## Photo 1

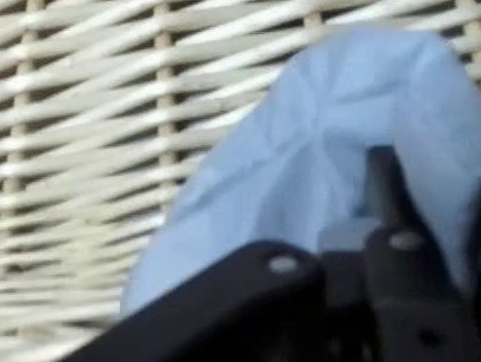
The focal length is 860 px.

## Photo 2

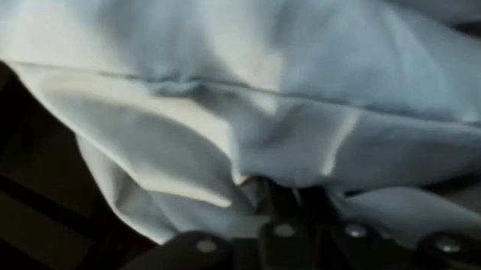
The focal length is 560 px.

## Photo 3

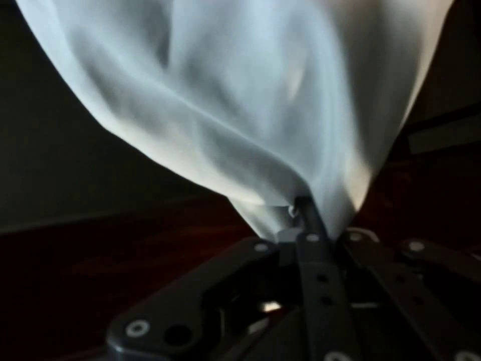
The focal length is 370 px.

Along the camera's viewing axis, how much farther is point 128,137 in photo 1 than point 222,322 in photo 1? 0.156 meters.
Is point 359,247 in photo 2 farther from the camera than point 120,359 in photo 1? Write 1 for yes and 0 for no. 1
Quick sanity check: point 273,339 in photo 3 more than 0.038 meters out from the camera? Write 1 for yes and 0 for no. 1
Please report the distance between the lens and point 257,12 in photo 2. 0.130 meters.
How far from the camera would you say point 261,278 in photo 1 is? 0.117 meters.
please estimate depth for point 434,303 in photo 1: 0.106 meters.
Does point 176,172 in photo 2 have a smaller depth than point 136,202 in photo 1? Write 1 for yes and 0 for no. 1
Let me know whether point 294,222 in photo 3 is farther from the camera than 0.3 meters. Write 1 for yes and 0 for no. 0
